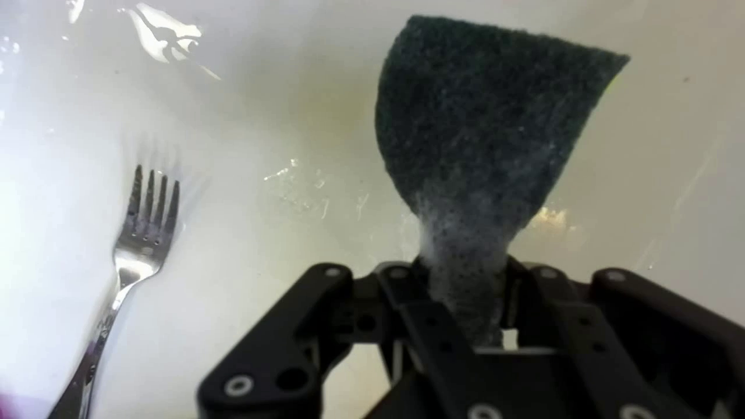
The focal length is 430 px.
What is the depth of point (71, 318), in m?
0.249
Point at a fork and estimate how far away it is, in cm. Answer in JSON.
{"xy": [146, 236], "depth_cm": 23.7}
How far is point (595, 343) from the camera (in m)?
0.090
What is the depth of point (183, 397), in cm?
27.0
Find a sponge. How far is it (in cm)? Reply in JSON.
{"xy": [490, 91], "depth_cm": 11.7}
